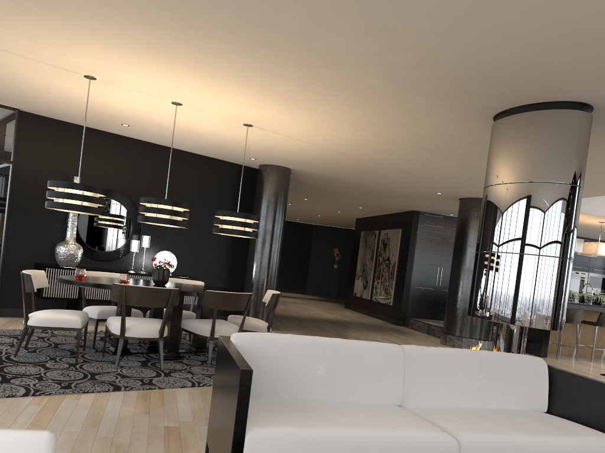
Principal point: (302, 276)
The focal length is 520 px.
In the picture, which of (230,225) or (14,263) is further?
(14,263)

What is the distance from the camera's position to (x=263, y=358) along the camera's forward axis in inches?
105

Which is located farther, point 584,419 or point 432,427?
point 584,419

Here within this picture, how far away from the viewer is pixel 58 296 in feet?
22.2

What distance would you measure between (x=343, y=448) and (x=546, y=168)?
3.18m

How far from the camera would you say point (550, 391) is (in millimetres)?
3126

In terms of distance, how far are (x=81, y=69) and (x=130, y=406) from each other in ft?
10.4

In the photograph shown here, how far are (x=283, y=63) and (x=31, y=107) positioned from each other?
413 centimetres

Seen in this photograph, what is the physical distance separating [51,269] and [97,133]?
211 cm

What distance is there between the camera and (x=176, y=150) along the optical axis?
321 inches

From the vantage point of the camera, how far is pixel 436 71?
3902 mm

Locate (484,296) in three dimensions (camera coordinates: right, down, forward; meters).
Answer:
(1.59, 0.18, 4.56)

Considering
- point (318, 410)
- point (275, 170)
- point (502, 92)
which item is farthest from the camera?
point (275, 170)

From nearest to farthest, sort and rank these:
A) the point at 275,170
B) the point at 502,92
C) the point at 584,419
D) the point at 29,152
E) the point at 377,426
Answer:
1. the point at 377,426
2. the point at 584,419
3. the point at 502,92
4. the point at 29,152
5. the point at 275,170

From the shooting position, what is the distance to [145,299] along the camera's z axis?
4804mm

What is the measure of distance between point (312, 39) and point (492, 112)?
1.96 meters

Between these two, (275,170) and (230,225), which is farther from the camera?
(275,170)

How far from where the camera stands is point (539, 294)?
4217mm

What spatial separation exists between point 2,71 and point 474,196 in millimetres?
7270

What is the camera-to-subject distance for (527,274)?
4262 mm

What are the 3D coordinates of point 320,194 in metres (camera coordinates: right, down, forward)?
(0.39, -1.80, 11.41)

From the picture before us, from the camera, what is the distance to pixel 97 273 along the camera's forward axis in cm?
604

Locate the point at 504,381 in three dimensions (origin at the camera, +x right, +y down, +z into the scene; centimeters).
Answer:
(118, 61, 304)
